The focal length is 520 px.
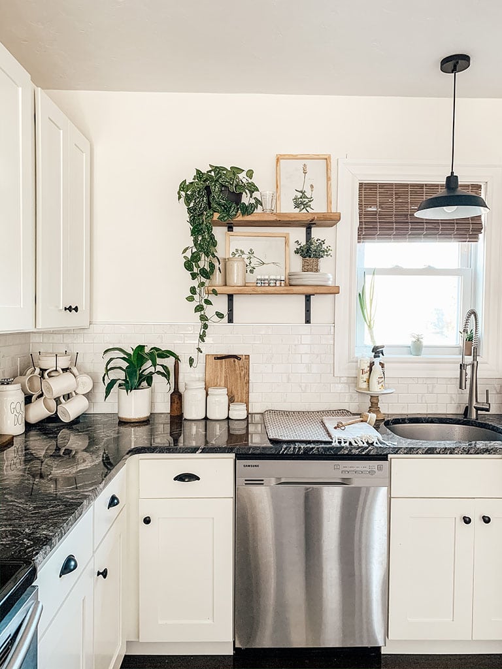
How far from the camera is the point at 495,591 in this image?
220 centimetres

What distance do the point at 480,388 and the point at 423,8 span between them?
1.87m

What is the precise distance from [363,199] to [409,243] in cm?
36

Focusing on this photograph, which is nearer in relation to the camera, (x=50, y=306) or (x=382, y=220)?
(x=50, y=306)

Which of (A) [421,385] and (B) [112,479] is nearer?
(B) [112,479]

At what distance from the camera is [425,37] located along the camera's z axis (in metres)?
2.17

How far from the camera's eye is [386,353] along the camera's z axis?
2.96m

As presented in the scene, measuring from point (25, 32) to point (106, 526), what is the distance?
2.00 metres

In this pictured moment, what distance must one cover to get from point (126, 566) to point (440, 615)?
134 cm

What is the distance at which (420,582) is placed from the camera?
221 centimetres

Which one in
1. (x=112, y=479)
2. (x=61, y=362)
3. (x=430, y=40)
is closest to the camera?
(x=112, y=479)

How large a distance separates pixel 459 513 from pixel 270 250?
156 cm

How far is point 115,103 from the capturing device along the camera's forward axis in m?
2.76

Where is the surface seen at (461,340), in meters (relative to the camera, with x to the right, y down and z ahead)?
(1.18, 0.03, 2.93)

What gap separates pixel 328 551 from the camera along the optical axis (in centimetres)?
216

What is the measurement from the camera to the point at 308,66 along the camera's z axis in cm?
246

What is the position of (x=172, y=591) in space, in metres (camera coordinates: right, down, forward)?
(-0.33, 1.07, 2.18)

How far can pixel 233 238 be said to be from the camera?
2789 millimetres

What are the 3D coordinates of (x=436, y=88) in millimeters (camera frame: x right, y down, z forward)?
(952, -1264, 2676)

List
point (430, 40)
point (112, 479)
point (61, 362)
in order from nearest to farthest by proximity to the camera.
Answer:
point (112, 479) < point (430, 40) < point (61, 362)

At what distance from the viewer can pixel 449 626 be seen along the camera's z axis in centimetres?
222

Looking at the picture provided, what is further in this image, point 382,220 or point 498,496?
point 382,220

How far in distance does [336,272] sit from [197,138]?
3.38 feet
